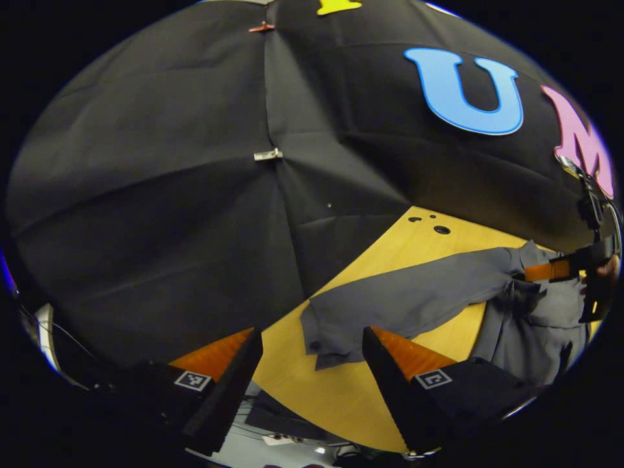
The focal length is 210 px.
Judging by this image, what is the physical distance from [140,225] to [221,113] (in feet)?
1.37

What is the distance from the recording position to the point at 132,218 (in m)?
0.40

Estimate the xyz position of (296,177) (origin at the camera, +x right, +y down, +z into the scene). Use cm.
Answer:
(-5.1, -21.4, 67.2)

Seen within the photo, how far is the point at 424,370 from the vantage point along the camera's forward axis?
0.08m

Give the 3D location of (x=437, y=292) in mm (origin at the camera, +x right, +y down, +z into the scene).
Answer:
(239, 125, 329)

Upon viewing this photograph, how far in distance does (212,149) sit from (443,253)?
2.238ft

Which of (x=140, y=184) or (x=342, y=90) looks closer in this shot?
(x=140, y=184)

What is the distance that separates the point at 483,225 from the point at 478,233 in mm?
67

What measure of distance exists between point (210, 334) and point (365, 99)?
3.377 feet

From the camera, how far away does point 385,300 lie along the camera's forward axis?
0.34m

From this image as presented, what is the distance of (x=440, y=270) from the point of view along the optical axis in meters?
0.38

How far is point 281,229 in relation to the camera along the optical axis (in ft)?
2.21

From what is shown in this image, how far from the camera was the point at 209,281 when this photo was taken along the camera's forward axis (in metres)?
0.57

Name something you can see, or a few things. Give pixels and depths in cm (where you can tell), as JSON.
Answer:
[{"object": "shirt", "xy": [526, 325]}, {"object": "sleeve", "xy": [389, 309], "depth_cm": 31.7}]

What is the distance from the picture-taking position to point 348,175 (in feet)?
2.26

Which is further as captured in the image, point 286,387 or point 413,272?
point 413,272

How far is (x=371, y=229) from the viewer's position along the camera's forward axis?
0.76 metres

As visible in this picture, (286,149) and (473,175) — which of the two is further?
(286,149)
